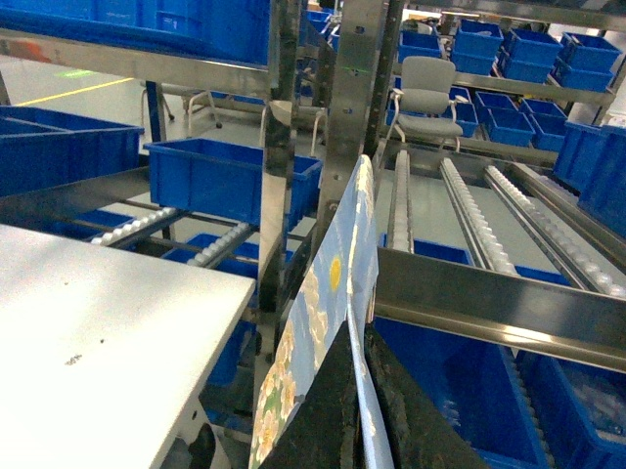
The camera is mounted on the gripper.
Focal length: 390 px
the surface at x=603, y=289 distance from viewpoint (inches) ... 22.8
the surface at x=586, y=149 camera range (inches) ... 40.6
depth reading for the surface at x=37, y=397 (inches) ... 17.8
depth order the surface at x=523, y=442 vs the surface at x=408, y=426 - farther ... surface at x=523, y=442
